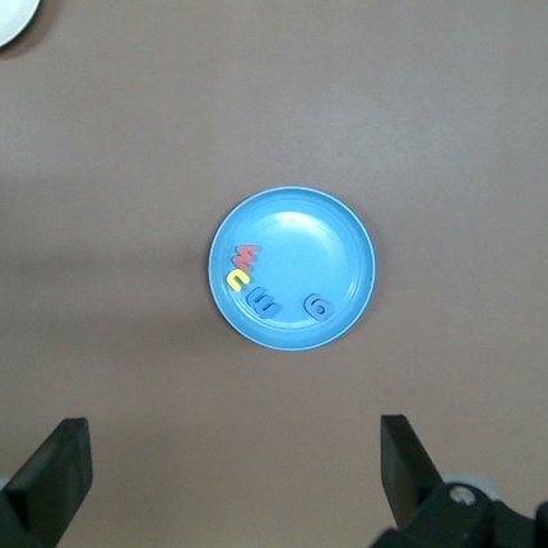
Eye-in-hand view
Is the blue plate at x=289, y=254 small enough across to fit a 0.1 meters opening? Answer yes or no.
no
